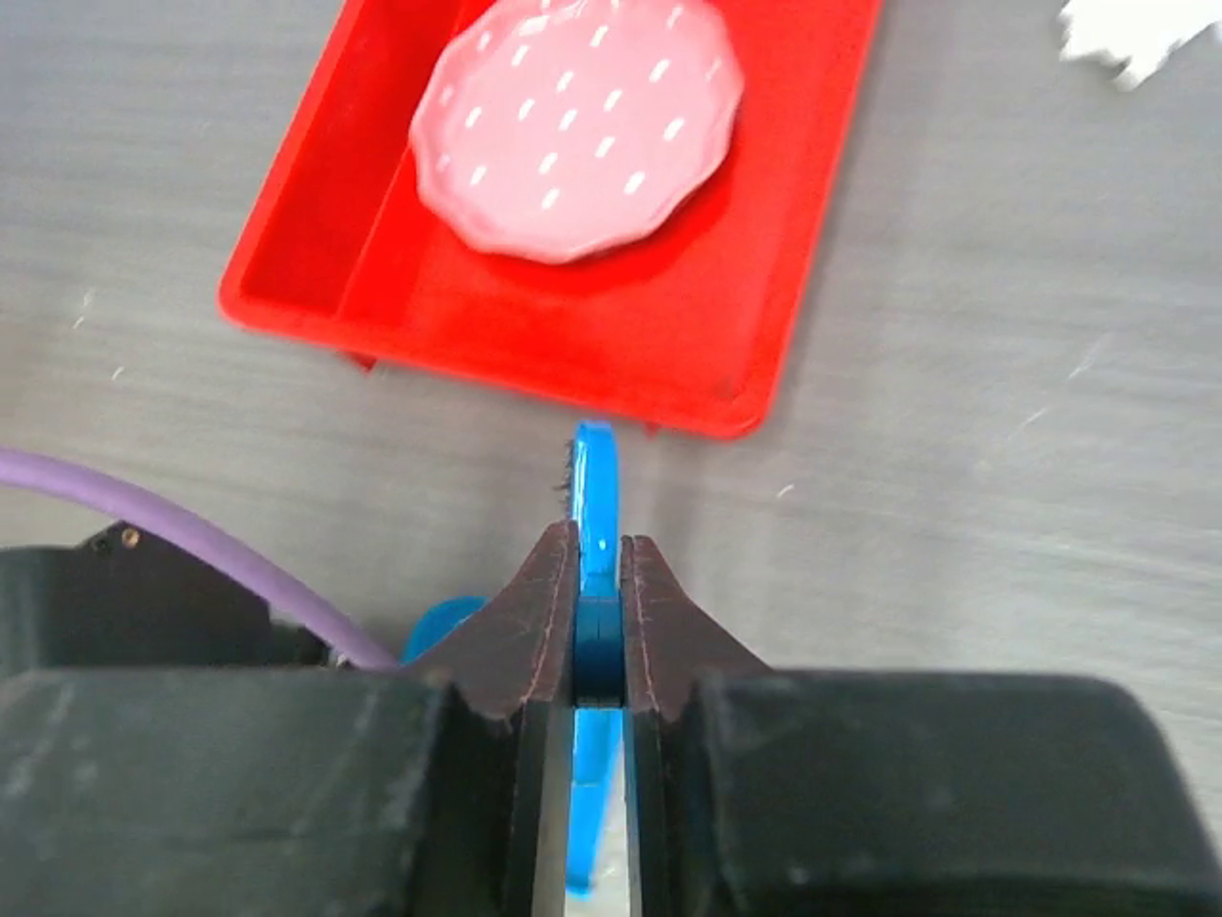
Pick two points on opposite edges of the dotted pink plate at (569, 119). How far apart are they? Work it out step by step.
True size ≈ 19.2 cm
Edges: (411, 131), (730, 131)
Size in the image = 730 − 411 = 319 px
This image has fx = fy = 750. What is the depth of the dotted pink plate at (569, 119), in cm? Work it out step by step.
Distance from the camera = focal length × true size ÷ size in the image = 750 × 19.2 ÷ 319 = 45.1 cm
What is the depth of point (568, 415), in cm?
41.6
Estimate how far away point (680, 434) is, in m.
0.40
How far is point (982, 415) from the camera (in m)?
0.37
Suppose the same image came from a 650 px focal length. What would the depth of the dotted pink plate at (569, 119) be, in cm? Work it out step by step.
Distance from the camera = focal length × true size ÷ size in the image = 650 × 19.2 ÷ 319 = 39.1 cm
